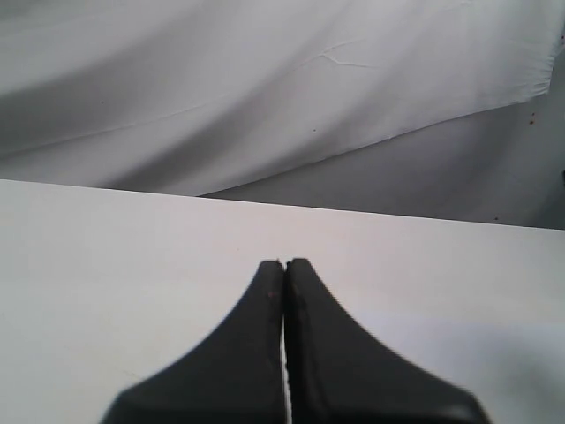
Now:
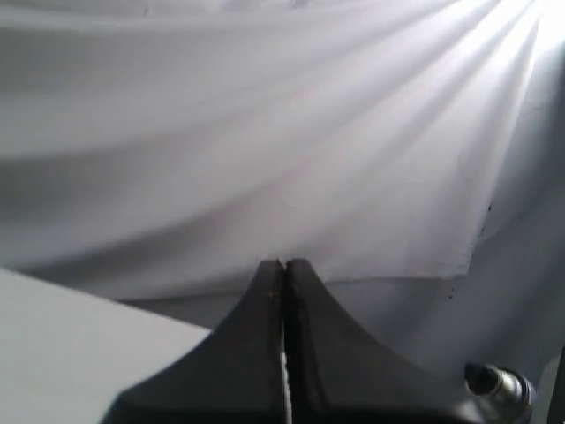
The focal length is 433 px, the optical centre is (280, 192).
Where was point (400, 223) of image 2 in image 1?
[464, 53]
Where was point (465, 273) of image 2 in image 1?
[546, 91]
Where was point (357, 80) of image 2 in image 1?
out of view
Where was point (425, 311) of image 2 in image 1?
[504, 142]
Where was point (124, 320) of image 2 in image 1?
[201, 208]
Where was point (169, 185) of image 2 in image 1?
[208, 75]
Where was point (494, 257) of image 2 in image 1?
out of view
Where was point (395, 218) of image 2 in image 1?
[457, 49]
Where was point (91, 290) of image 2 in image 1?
[168, 192]
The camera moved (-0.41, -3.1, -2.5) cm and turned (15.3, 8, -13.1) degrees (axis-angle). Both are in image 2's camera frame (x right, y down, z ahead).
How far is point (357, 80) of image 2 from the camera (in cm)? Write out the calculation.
In image 1: out of view, so can't triangulate
Depth: about 100.3 cm
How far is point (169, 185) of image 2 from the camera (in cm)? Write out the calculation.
In image 1: (208, 75)
Lens distortion: small
Corrected for the turn = (208, 75) rotated by (-15.3, -8, 13.1) degrees = (164, 171)
Shift in y = 171 - 185 = -14 px
Pixels from centre = 171 - 192 = -21 px
Depth = (focal length * move down - pixels from centre * move ahead) / shift = (433 * (-3.1) - (-21) * (-2.5)) / (-14) = (-1342.3 - 52.5) / (-14) = -1394.8 / (-14) = 99.6 cm
